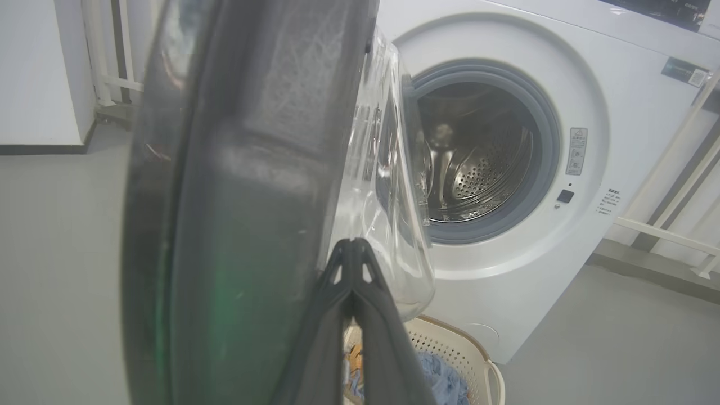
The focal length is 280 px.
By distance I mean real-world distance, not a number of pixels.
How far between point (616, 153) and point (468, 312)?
1.354 feet

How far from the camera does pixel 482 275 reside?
584mm

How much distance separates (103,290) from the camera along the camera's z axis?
64.5cm

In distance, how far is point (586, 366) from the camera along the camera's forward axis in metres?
0.770

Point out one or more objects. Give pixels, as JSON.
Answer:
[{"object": "door", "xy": [253, 197]}]

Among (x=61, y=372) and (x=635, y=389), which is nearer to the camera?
(x=61, y=372)

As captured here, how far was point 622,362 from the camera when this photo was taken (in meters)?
0.808

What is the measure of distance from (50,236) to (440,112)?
3.586ft

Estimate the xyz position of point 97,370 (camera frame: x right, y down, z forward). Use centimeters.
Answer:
(-49.6, 29.1, 49.5)

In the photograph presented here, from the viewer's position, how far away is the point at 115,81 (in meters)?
1.504

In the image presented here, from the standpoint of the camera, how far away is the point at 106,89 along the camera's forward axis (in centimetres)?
152.8

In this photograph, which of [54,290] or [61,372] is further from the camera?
[54,290]

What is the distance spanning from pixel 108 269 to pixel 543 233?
1036 mm

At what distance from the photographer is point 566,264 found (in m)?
0.538

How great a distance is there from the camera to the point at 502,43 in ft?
1.379

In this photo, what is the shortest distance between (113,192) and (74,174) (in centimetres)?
23.9

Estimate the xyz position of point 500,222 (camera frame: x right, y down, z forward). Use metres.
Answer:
(0.277, 0.012, 0.546)

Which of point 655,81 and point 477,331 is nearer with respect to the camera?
point 655,81
